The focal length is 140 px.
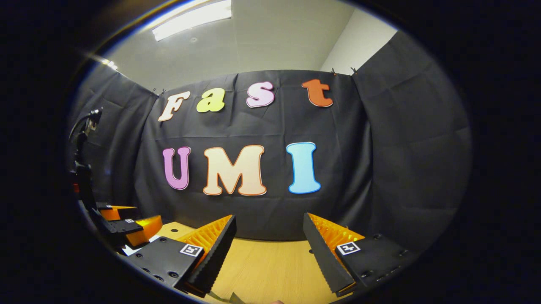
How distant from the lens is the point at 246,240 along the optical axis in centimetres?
65.7

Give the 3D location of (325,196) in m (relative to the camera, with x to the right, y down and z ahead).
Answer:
(0.296, 0.249, 0.662)

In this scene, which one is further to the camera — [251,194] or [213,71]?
[213,71]

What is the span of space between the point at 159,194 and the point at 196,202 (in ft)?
1.234

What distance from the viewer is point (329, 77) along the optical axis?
826 millimetres

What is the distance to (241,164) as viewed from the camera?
2.378 feet

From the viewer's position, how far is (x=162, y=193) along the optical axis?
0.705m

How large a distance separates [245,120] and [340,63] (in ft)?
5.151

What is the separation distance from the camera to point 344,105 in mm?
763

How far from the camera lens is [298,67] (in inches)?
73.39

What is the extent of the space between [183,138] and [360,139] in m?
1.168

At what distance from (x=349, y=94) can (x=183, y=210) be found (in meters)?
1.490

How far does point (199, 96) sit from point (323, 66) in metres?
2.023

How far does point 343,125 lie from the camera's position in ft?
2.412

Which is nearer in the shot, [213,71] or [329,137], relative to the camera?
[329,137]

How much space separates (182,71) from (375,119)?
114.36 inches

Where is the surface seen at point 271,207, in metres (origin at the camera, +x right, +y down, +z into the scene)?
(0.004, 0.315, 0.674)

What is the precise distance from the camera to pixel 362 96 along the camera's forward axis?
74.4 centimetres

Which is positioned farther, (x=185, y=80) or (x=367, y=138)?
(x=185, y=80)

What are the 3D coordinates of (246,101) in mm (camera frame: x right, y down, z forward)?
(-160, -410, 811)

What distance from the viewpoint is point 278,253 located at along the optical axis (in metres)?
0.516
